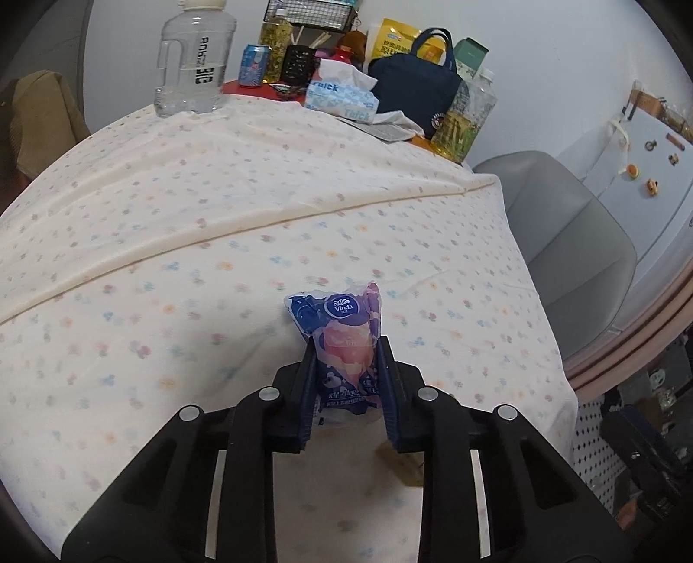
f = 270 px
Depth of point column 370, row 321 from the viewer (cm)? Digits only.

12.5

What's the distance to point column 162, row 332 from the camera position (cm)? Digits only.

12.5

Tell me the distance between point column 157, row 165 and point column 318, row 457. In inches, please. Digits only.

11.6

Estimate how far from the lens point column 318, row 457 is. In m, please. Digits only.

0.113

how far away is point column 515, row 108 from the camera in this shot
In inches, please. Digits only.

27.5

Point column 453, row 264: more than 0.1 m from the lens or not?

Yep.

